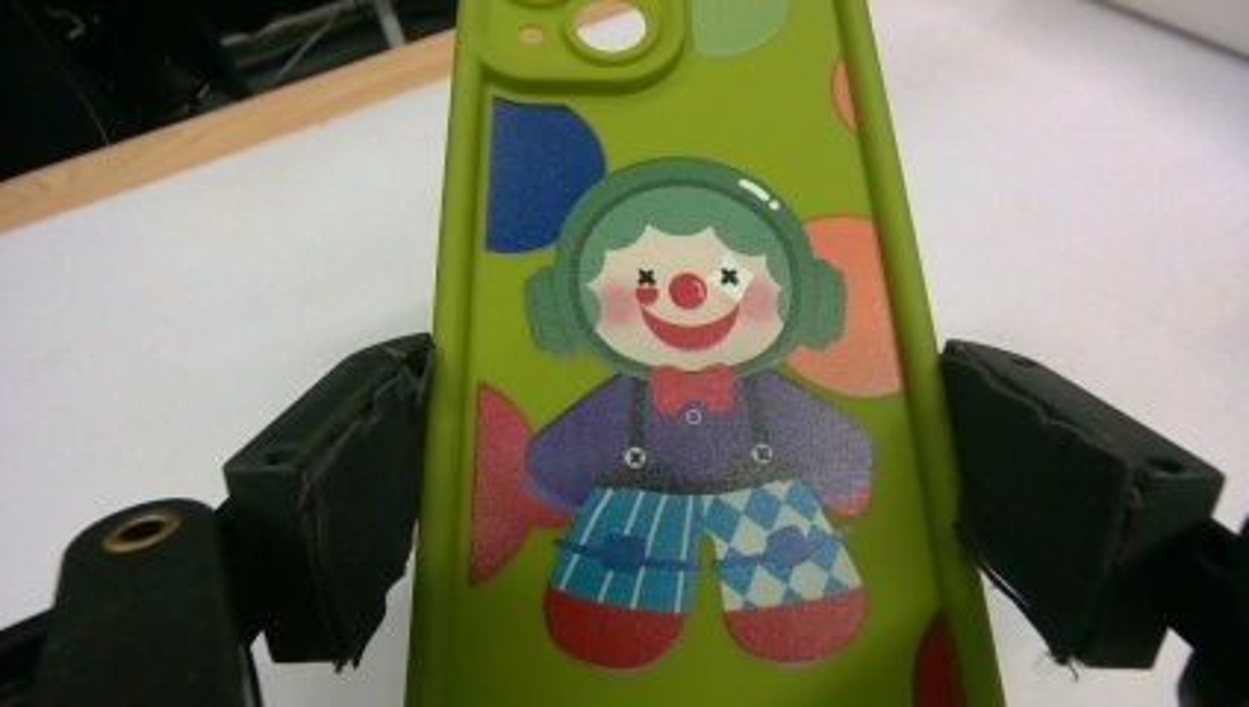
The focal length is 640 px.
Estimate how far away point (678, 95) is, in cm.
10.2
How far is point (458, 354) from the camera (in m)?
0.087
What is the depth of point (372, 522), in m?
0.074
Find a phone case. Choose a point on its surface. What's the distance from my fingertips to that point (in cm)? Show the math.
Where the fingertips would meet: pixel (679, 397), depth ≈ 11.4 cm
Phone case: pixel (687, 552), depth ≈ 8.0 cm
Forward = object depth - fingertip depth = 8.0 - 11.4 = -3.4 cm
Right of the fingertips ≈ -0.2 cm
Down from the fingertips ≈ 1.7 cm
Distance = sqrt(forward^2 + right^2 + down^2) = sqrt((-3.4)^2 + (-0.2)^2 + 1.7^2) = 3.8 cm
